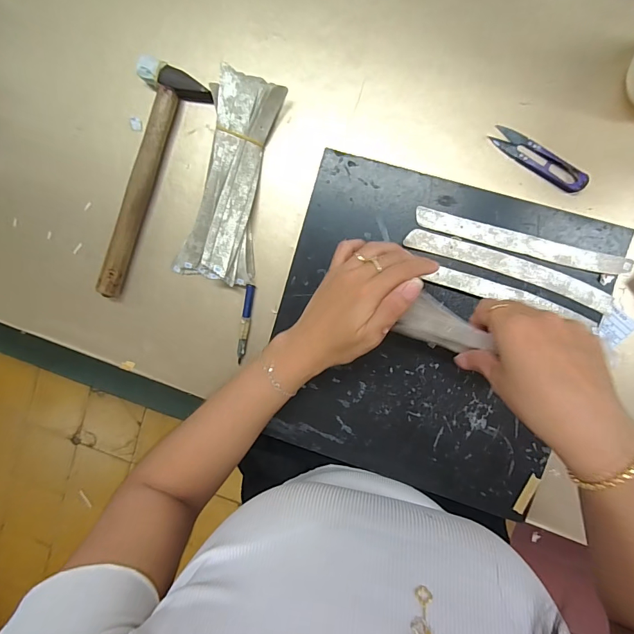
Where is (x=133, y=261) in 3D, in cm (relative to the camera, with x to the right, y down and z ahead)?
(-20.7, -6.2, 44.4)

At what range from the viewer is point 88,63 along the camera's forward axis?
0.438m

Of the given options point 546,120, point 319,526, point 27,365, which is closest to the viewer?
point 319,526

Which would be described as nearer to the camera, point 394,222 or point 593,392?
point 593,392

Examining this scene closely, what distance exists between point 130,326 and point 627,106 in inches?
22.25

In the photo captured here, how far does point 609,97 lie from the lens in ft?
1.184

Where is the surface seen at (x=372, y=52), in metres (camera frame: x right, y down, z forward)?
(0.058, -0.269, 0.395)

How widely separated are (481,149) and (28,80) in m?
0.509

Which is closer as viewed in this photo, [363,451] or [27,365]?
[363,451]

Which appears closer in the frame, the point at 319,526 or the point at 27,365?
the point at 319,526

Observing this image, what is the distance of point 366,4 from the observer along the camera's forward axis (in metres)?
0.396

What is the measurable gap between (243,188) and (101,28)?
237 mm

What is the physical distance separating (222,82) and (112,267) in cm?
22.7

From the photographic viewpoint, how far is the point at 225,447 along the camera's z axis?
34.5 cm

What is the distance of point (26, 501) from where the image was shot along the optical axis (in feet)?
4.324

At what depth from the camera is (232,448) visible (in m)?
0.352

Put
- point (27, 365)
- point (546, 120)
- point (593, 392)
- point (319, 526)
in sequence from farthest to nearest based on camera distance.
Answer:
point (27, 365)
point (546, 120)
point (319, 526)
point (593, 392)

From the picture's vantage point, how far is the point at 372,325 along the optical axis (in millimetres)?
303

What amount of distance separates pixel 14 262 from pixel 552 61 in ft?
2.069

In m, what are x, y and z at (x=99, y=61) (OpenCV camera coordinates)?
(-0.236, -0.278, 0.435)

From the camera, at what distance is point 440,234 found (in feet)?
1.203

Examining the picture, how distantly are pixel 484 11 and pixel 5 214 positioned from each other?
22.60 inches

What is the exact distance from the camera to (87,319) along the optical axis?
1.509 ft
